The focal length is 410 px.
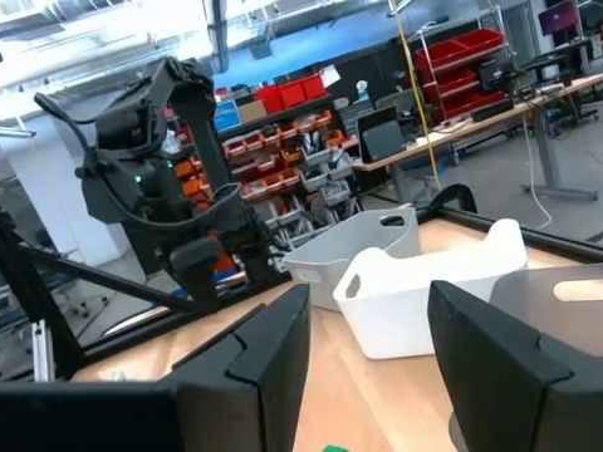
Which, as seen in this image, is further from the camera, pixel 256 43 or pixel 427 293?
pixel 256 43

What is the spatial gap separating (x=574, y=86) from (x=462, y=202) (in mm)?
2366

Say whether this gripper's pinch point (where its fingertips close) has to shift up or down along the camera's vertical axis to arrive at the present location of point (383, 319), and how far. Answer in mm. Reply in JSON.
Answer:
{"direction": "down", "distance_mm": 75}

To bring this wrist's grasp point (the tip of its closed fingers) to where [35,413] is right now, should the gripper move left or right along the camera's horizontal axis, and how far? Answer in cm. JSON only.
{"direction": "left", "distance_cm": 4.1}

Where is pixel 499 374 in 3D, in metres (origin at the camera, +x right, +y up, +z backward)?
(0.034, -0.026, -0.068)

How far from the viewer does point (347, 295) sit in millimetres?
456

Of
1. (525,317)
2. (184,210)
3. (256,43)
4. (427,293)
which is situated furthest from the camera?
(256,43)

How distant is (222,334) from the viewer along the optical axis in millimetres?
647

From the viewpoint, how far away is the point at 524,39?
15.782 feet

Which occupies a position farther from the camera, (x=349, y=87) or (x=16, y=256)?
(x=349, y=87)

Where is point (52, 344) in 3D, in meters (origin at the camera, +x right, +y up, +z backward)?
(-0.414, -0.198, -0.701)

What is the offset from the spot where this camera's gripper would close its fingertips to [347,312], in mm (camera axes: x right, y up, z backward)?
(30, -70, -311)

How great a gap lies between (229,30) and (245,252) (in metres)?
4.666

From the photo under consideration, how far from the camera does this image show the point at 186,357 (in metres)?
0.618

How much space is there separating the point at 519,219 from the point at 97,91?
4585mm

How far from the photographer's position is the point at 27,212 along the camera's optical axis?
4695 mm

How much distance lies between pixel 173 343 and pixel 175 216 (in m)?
0.275

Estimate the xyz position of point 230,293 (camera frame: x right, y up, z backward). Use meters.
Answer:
(-0.129, -0.124, -0.759)

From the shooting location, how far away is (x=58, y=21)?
12.432ft

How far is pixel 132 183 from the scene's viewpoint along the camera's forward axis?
17.73 inches

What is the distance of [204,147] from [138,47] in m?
4.654

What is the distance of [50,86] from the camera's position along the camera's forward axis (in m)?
4.556

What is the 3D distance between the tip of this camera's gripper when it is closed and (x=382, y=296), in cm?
29.7

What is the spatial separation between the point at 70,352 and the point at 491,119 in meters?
2.460

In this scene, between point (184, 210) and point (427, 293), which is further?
point (184, 210)

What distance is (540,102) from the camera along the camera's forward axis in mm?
2442

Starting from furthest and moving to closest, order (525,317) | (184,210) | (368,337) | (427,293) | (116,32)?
(116,32)
(184,210)
(368,337)
(427,293)
(525,317)
